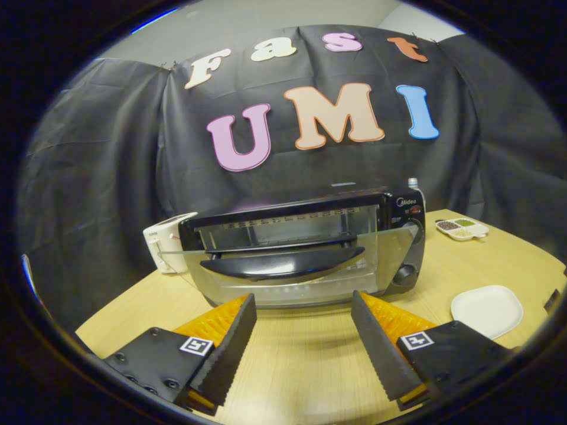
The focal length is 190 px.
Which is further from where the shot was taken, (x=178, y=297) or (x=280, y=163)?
(x=280, y=163)

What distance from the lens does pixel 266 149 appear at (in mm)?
720

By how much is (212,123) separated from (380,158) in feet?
2.386

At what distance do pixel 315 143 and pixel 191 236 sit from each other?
0.597 metres

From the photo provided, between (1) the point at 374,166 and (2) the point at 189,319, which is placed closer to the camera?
(2) the point at 189,319

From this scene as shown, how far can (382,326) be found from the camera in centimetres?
7.9

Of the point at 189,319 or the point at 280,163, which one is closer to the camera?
the point at 189,319

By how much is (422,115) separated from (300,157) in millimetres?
578

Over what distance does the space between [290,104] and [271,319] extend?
31.27 inches

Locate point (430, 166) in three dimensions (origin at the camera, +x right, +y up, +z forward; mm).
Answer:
(599, 230, 612)

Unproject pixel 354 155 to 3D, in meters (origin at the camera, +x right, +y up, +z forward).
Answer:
(0.260, 0.250, 0.665)

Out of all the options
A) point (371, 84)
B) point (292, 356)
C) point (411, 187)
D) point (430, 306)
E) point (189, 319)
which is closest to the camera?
point (292, 356)

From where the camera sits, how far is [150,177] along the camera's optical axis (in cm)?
81.6

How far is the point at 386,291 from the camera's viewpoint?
9.60 inches

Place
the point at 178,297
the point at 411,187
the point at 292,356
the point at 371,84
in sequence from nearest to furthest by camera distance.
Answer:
the point at 292,356
the point at 178,297
the point at 411,187
the point at 371,84

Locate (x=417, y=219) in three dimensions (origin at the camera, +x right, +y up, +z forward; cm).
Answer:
(17.4, -0.8, 20.8)

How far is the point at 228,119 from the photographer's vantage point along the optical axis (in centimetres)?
72.2

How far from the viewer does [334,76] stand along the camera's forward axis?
590 millimetres

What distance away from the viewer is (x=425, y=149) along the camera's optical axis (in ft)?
1.960

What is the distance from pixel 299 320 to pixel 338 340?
0.078m

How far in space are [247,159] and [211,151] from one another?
0.611 feet

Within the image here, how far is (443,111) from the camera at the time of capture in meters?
0.516

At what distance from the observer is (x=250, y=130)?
71.7 centimetres
